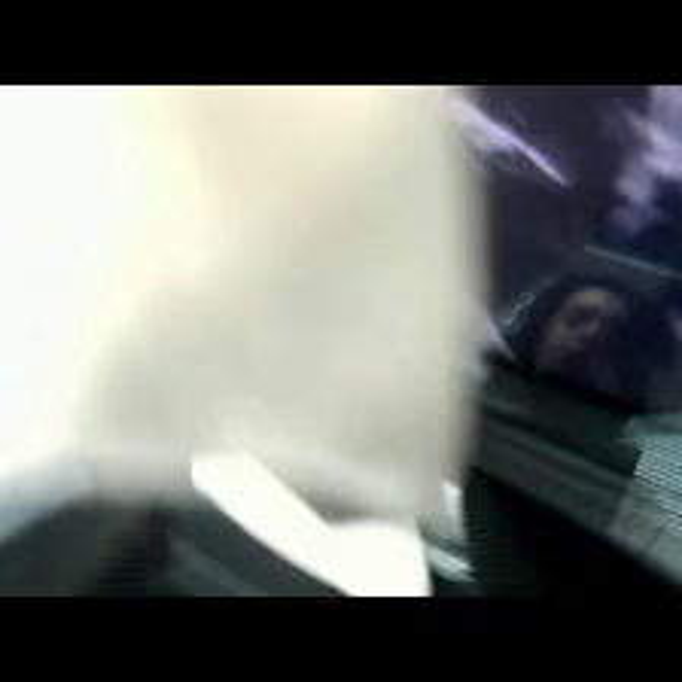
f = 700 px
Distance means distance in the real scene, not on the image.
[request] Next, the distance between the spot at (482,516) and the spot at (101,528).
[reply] ~7.9 cm
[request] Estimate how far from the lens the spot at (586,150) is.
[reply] ~11.1 cm
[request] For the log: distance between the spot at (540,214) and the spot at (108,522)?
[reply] ~9.1 cm
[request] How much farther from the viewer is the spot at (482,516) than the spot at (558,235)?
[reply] ~2.4 cm
